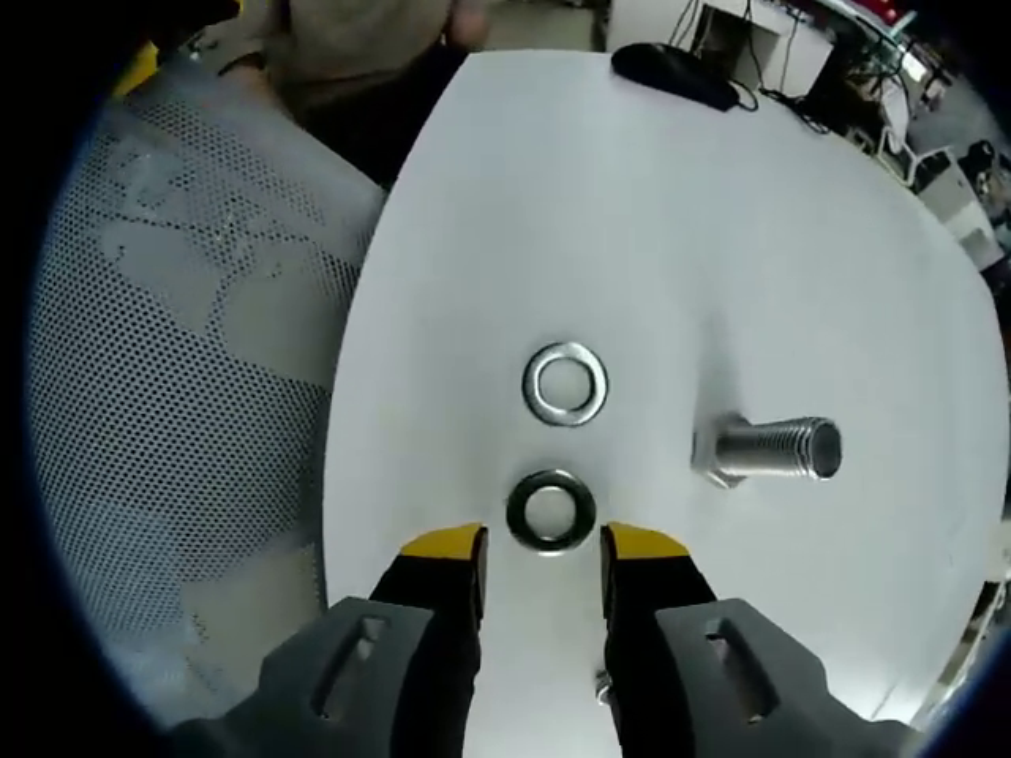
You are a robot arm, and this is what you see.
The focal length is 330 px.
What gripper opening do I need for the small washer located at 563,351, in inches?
The estimated width of the small washer located at 563,351 is 1.4 in.
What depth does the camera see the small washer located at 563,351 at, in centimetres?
The small washer located at 563,351 lies at roughly 14.3 cm from the camera.
